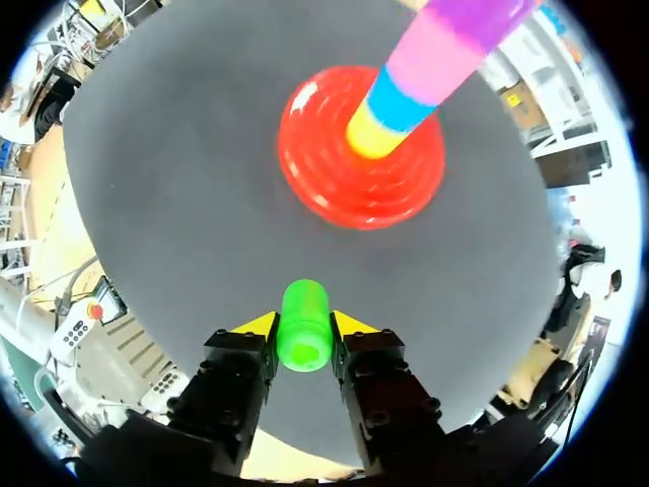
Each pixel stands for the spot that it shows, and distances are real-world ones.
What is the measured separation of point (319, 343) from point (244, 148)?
18.4 centimetres

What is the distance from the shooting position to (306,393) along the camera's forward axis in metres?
0.209

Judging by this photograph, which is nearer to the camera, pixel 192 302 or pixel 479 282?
pixel 192 302

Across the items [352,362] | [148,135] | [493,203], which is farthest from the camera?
[493,203]

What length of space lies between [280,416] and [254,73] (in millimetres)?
430

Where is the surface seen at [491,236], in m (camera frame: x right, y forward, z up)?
(0.243, 0.216, 0.000)

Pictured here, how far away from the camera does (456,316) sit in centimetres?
21.6

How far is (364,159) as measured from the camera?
17.7cm

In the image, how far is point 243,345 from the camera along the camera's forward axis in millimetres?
81

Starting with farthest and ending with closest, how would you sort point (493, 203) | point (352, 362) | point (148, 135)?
point (493, 203) > point (148, 135) > point (352, 362)

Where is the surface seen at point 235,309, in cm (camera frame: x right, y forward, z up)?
(-7.8, 20.1, -7.5)

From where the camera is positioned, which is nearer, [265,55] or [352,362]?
[352,362]

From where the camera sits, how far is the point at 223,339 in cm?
8.5

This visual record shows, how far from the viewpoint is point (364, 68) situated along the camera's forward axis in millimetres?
173

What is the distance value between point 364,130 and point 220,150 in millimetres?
141

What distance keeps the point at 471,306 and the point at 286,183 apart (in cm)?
27.8

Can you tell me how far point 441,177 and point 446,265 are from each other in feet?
0.335

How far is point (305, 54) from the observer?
19.0 centimetres

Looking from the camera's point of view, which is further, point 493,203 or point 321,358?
point 493,203

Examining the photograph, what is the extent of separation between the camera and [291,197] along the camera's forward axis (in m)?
0.199

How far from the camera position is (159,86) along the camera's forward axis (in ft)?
0.586

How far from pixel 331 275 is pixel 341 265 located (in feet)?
0.045

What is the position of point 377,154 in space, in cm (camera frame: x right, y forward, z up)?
(5.7, 17.1, 7.1)
